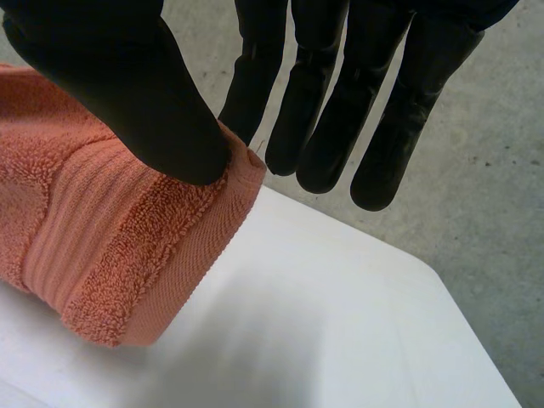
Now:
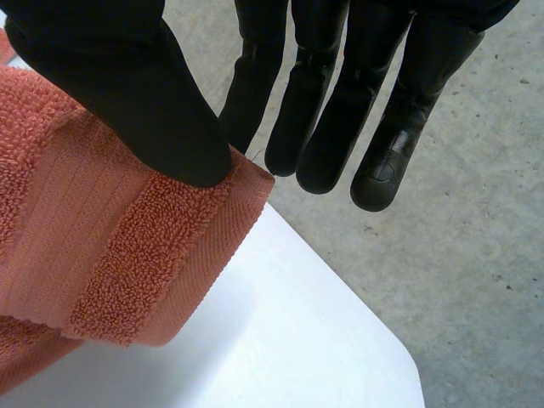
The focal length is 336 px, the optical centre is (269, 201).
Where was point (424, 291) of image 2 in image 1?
[415, 200]
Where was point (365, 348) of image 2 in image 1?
[377, 266]
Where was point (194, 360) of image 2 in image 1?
[205, 300]
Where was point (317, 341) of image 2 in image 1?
[327, 267]
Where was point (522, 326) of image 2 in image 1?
[512, 195]
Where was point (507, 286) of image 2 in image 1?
[486, 164]
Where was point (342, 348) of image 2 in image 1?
[354, 269]
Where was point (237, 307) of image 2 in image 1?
[236, 255]
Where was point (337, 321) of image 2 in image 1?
[343, 250]
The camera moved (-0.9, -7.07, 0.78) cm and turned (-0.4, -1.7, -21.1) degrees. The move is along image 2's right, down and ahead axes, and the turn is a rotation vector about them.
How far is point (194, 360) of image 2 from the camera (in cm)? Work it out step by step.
In image 1: (205, 300)
Lens distortion: small
With the camera's turn undone = (205, 300) rotated by (0.4, 1.7, 21.1) degrees = (185, 269)
Parallax in y = 269 − 360 = -91 px
Pixels from centre = 269 − 201 = 68 px
Depth = (focal length × move down − pixels from centre × move ahead) ÷ parallax = (336 × (-7.07) − 68 × 0.78) ÷ (-91) = (-2375.52 − 53.04) ÷ (-91) = -2428.56 ÷ (-91) = 26.7 cm
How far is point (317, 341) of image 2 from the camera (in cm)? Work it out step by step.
In image 1: (327, 267)
Lens distortion: small
With the camera's turn undone = (327, 267) rotated by (0.4, 1.7, 21.1) degrees = (310, 283)
Parallax in y = 283 − 341 = -58 px
Pixels from centre = 283 − 201 = 82 px
Depth = (focal length × move down − pixels from centre × move ahead) ÷ parallax = (336 × (-7.07) − 82 × 0.78) ÷ (-58) = (-2375.52 − 63.96) ÷ (-58) = -2439.48 ÷ (-58) = 42.1 cm
